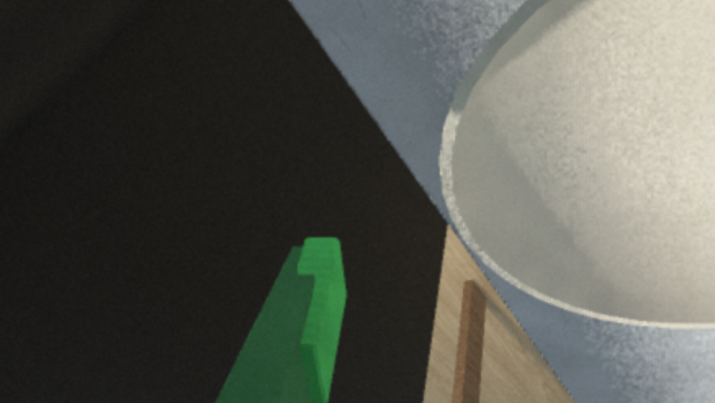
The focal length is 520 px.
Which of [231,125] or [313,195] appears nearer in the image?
[231,125]

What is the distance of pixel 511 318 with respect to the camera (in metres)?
1.812

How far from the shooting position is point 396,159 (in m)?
0.839

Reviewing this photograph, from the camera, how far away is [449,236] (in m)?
1.548

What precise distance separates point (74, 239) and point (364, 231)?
37.8cm

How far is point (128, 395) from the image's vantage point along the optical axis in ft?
1.327

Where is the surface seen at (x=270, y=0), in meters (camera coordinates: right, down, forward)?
(-0.104, -0.246, 0.657)

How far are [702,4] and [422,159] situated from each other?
0.092m

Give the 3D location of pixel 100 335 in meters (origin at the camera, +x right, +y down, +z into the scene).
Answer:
(-0.182, 0.096, 0.398)

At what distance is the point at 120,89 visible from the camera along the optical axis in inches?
18.03

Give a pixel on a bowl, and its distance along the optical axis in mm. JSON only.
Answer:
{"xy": [707, 113], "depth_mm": 135}

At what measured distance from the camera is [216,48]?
1.843ft

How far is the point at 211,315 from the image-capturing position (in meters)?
0.480

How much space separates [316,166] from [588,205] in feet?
1.674

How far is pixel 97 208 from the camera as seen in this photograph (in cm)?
41.8

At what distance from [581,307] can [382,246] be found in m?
0.579

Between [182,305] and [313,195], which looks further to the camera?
[313,195]
